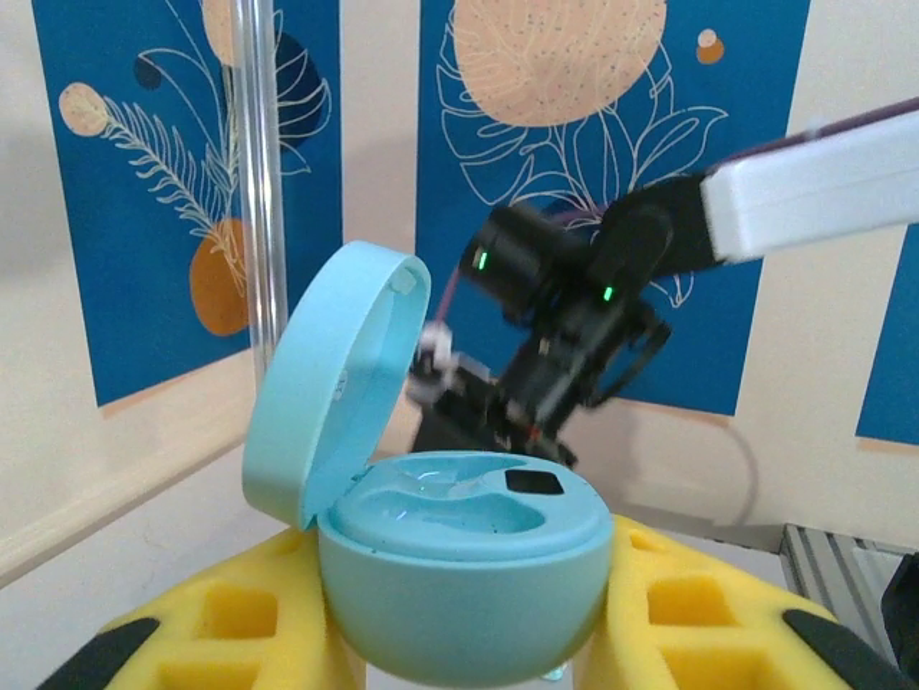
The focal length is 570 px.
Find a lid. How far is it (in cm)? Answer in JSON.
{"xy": [326, 391], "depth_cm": 6.7}
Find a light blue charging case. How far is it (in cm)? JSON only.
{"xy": [464, 561], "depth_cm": 6.0}
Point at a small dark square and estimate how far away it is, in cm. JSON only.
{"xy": [521, 480], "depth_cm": 8.6}
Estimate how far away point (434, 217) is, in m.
0.736
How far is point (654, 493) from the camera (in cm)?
72.2
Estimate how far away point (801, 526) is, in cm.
66.6
